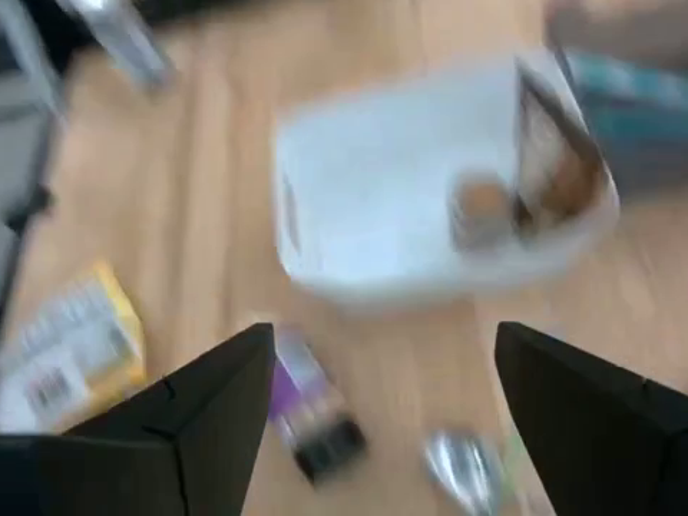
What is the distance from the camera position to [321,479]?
0.264 metres

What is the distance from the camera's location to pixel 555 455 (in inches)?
3.24

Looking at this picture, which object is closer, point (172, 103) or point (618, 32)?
point (618, 32)

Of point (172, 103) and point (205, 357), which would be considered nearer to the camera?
point (205, 357)

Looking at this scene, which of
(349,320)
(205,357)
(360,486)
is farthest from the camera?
(349,320)

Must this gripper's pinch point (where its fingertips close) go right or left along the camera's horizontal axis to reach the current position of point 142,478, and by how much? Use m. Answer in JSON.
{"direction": "left", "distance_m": 0.031}

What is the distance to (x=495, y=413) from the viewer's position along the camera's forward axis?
290 millimetres

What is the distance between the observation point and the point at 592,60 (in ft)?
1.237

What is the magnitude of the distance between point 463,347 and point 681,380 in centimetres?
12.6

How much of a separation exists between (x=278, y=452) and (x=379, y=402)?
0.251 feet

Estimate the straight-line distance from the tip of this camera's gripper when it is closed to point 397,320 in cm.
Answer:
22.7

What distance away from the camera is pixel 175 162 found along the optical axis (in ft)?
1.510

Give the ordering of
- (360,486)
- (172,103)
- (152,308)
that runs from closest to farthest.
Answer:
(360,486)
(152,308)
(172,103)

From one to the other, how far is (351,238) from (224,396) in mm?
300

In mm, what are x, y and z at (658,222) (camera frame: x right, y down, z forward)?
(216, -24, 318)

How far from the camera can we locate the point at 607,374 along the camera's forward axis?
76 millimetres

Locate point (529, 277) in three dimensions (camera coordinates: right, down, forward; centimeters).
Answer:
(12.7, 1.3, 31.7)

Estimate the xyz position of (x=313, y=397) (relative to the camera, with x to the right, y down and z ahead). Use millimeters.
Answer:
(-19, 85, 280)

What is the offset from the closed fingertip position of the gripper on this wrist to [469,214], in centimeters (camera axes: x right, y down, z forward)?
(7.2, -4.8, 19.2)

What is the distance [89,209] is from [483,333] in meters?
0.395

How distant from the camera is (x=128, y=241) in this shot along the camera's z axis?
1.411 ft

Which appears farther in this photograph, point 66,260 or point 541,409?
point 66,260

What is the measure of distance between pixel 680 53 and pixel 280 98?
0.346 m

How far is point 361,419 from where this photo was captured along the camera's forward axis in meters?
0.308

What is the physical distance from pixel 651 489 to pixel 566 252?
0.240 metres

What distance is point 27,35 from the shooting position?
52.0cm

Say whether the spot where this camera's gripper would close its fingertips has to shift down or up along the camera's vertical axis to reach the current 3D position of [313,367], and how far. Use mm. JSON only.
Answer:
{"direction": "down", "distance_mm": 51}
